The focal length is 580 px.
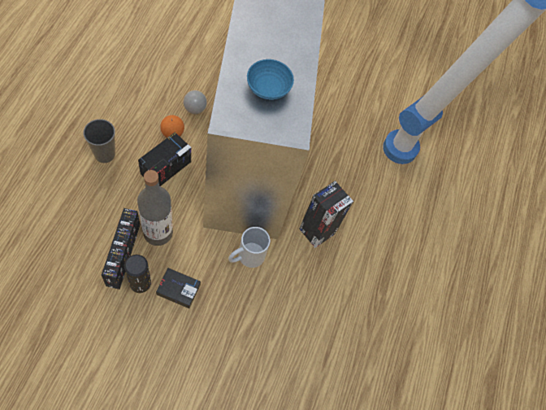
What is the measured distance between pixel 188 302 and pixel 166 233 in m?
0.178

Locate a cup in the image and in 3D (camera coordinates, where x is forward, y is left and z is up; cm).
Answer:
[100,136], at (153.9, 46.2, 18.4)

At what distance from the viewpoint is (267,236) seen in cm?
141.8

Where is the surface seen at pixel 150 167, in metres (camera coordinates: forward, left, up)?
(1.481, 0.314, 0.097)

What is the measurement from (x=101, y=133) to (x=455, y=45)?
1155 millimetres

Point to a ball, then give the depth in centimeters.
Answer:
(195, 102), 160.7 centimeters

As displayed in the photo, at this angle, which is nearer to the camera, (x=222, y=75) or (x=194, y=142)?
(x=222, y=75)

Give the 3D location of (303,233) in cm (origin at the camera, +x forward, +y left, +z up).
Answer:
(153.6, -8.0, -7.4)

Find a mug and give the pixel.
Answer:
(253, 243)

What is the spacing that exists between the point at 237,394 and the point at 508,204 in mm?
920

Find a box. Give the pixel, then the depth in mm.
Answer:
[166,158], 1498 mm

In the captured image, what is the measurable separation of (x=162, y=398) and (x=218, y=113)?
2.170 feet

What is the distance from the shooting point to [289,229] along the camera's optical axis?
1.541m

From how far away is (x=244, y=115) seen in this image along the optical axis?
1140mm

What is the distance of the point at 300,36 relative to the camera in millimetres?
1246

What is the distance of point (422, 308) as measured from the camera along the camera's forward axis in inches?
58.78

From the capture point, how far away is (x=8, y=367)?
1.302 metres

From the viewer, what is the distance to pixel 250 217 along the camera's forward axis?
1.424 metres

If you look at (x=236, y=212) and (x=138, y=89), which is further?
(x=138, y=89)

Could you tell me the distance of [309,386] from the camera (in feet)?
4.503
